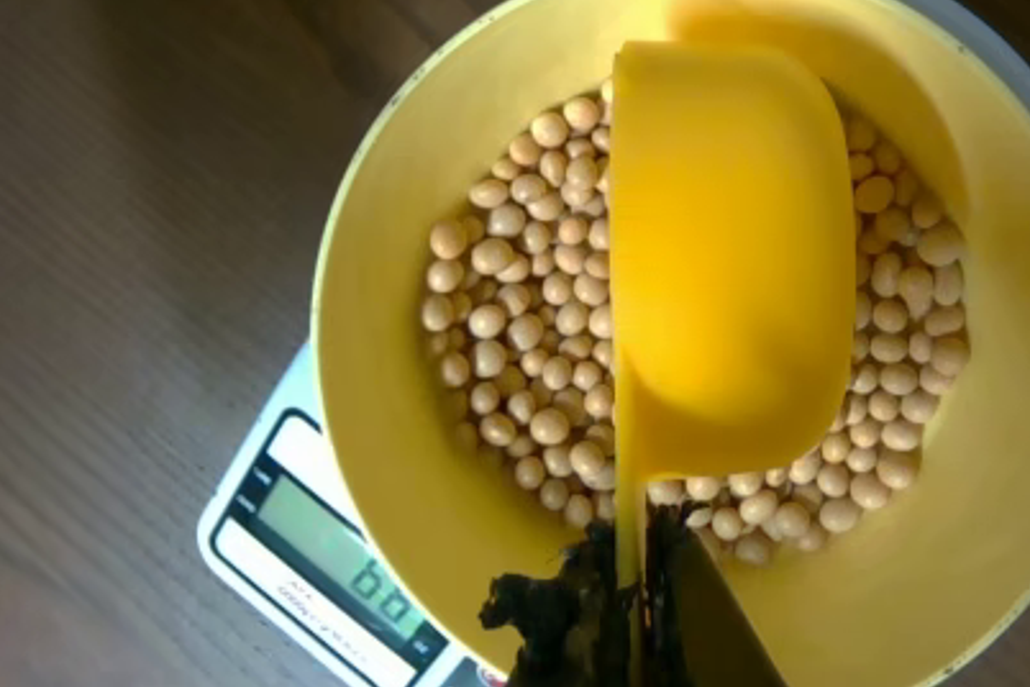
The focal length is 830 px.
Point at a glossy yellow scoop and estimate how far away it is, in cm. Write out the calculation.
Location: (731, 185)
Endpoints: (732, 47), (732, 472)
Apparent span = 472 - 47 = 425 px
Physical span ~ 5.6 cm
Distance from the camera = focal length * physical span / apparent span = 830 * 5.6 / 425 = 10.9 cm
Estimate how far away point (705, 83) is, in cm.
10.7
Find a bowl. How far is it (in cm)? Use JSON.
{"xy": [872, 611], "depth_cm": 14.1}
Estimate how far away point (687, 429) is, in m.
0.10
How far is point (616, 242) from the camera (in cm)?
9.8
